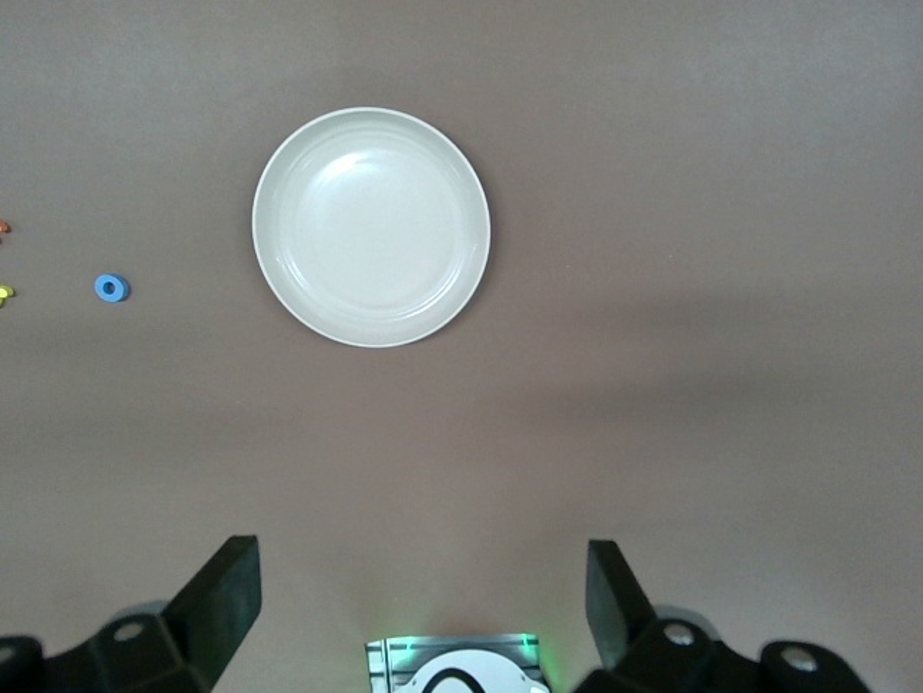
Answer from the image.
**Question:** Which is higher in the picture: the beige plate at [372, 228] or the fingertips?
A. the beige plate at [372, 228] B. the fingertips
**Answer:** A

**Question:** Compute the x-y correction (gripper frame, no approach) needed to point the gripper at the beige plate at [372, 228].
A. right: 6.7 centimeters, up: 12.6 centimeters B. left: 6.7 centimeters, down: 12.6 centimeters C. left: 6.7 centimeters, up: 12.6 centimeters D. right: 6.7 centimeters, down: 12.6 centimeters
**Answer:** C

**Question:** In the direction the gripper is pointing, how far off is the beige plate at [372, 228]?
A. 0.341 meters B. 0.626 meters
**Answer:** A

